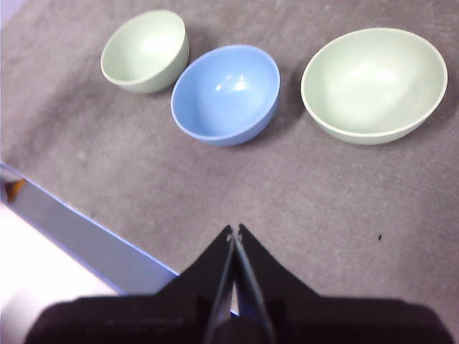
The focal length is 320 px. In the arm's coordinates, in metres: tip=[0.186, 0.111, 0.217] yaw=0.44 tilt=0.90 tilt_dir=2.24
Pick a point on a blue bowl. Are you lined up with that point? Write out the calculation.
Blue bowl: at (226, 94)
Where the gripper would land, going straight down: (291, 300)
Gap right in the image ≈ -0.069 m
Gap up in the image ≈ 0.264 m
Image right, in the arm's axes = (cos(yaw), sin(yaw)) = (cos(0.44), sin(0.44)) = (0.905, 0.426)
Image up, in the arm's axes = (-sin(yaw), cos(yaw)) = (-0.426, 0.905)
Move = gap right × image right + gap up × image up = -0.069 × (0.905, 0.426) + 0.264 × (-0.426, 0.905) = (-0.175, 0.210) m
Goal = tip + move = (0.186, 0.111) + (-0.175, 0.210) = (0.011, 0.321) m
Length of the move = √((-0.175)² + 0.210²) = 0.273 m
Lined up (within 0.02 m)? 0.273 ≥ 0.02, so no
